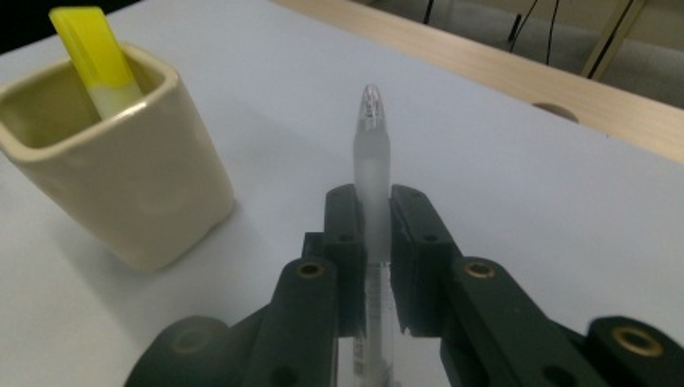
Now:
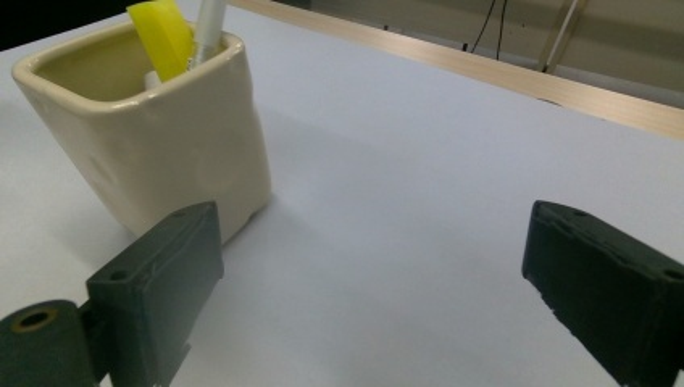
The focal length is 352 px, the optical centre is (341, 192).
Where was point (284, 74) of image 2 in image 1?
[279, 73]
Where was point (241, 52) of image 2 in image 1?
[174, 88]
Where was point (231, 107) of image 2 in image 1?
[168, 141]
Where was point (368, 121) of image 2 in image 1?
[349, 129]
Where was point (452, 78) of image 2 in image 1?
[450, 80]
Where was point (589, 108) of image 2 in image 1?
[604, 117]
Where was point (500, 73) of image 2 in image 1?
[513, 71]
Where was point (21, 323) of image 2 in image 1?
on the gripper
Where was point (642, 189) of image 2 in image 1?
[626, 225]
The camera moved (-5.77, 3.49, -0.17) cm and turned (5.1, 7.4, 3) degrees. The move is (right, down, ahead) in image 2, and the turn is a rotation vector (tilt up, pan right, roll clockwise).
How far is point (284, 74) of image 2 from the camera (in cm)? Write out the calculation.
Same point in image 1: (279, 73)
Lens distortion: small
Without the rotation = (279, 73) rotated by (-5.1, -7.4, -3) degrees = (228, 108)
Shift in x = 228 - 284 = -56 px
Pixels from centre = 228 - 341 = -113 px
Depth = (focal length * move right - pixels from centre * move ahead) / shift = (352 * (-5.77) - (-113) * (-0.17)) / (-56) = (-2031.04 - 19.21) / (-56) = -2050.25 / (-56) = 36.6 cm
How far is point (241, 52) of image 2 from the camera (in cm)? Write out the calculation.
Same point in image 1: (174, 88)
Lens distortion: small
Without the rotation = (174, 88) rotated by (-5.1, -7.4, -3) degrees = (114, 125)
Shift in x = 114 - 241 = -127 px
Pixels from centre = 114 - 341 = -227 px
Depth = (focal length * move right - pixels from centre * move ahead) / shift = (352 * (-5.77) - (-227) * (-0.17)) / (-127) = (-2031.04 - 38.59) / (-127) = -2069.63 / (-127) = 16.3 cm
